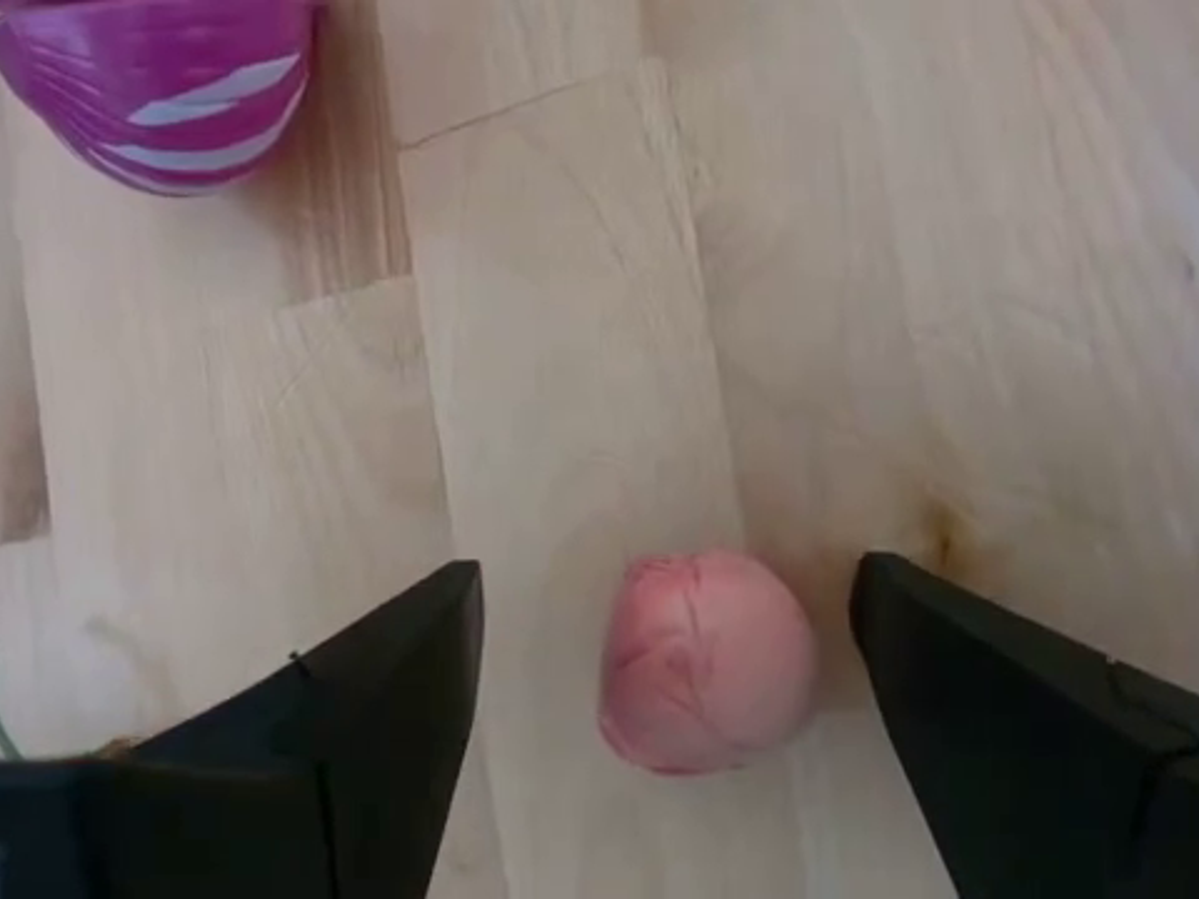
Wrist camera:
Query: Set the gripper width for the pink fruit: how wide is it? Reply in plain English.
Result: The real width of the pink fruit is roughly 0.027 metres.
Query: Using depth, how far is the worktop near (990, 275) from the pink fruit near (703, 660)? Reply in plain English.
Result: The straight-line distance between the worktop and the pink fruit is 0.062 metres.
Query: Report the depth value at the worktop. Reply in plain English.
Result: Looking through the camera, the worktop is about 0.105 metres away.
